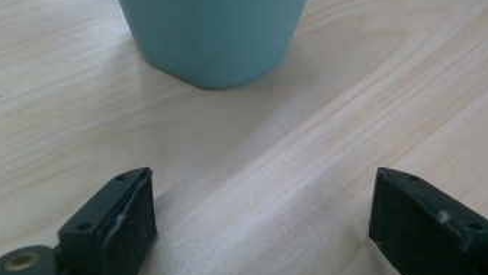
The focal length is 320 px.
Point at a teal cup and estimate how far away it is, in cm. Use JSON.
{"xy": [212, 37], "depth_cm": 10.7}
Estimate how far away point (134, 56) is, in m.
0.140
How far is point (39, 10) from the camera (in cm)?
15.0
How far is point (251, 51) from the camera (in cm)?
11.8
